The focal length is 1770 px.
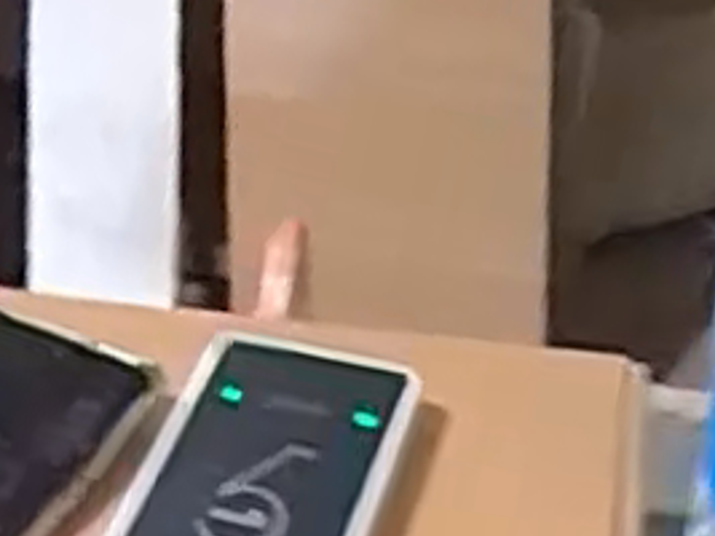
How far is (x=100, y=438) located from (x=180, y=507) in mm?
49

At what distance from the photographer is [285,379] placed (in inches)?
22.62

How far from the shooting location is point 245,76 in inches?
80.73

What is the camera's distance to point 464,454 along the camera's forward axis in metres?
0.615

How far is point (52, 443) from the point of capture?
0.559 meters

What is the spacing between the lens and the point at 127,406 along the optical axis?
0.566 metres

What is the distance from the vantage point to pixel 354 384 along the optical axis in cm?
57.3

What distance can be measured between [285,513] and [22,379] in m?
0.110

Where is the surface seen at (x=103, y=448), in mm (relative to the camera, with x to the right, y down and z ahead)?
(-79, 56, 551)

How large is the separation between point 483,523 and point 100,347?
147 mm

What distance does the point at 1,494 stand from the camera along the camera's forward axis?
0.543 m

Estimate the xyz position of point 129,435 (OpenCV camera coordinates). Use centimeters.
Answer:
(-7.2, 5.3, 55.6)

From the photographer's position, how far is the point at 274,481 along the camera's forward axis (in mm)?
539

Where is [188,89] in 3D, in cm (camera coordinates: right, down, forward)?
(-16.4, -17.2, 170.8)

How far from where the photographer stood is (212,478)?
0.535 metres

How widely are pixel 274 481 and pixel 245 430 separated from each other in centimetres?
2.5
